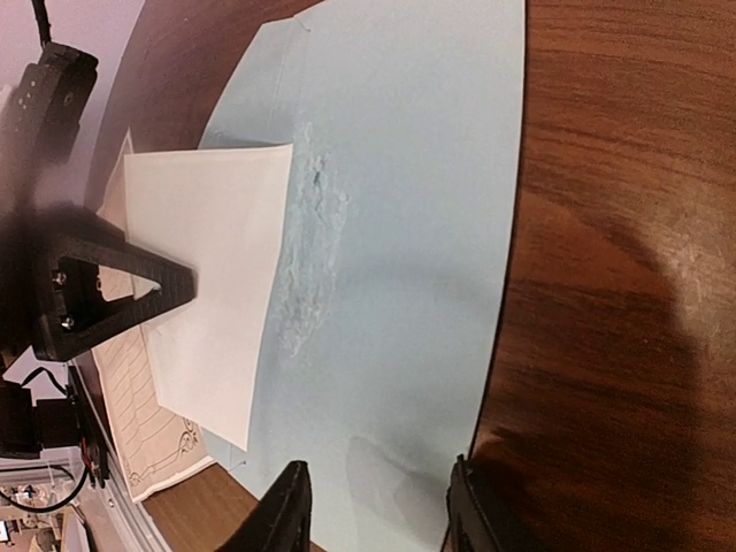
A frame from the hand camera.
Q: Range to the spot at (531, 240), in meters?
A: About 0.089 m
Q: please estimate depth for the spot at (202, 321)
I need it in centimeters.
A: About 16.6 cm
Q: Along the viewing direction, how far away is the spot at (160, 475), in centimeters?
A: About 21.1 cm
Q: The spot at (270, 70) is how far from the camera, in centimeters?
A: About 16.1 cm
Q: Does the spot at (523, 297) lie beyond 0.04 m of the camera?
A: Yes
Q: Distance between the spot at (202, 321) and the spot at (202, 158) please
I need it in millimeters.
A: About 73 mm
